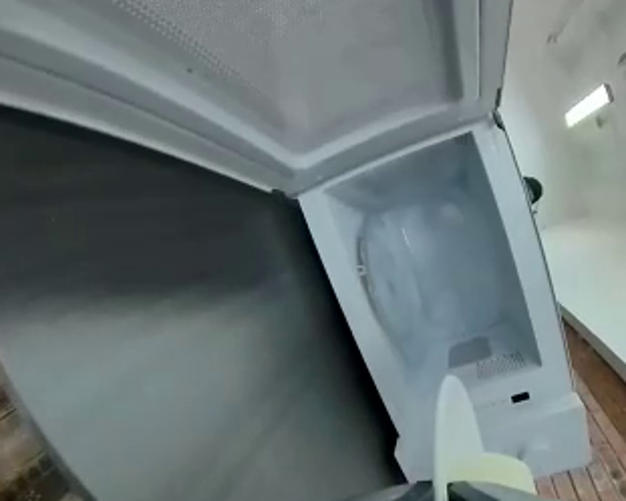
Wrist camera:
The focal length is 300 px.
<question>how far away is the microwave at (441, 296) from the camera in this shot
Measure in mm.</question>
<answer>558 mm from the camera.</answer>
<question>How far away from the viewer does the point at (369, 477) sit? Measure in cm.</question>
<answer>Maybe 27.4 cm.</answer>
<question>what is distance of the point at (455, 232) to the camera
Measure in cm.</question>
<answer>Depth: 54.1 cm.</answer>
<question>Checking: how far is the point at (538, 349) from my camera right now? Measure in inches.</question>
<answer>It's roughly 10.3 in from the lens.</answer>
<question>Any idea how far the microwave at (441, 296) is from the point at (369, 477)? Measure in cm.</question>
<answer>Best guess: 38.5 cm.</answer>
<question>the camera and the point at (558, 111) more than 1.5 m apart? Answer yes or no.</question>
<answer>Yes.</answer>
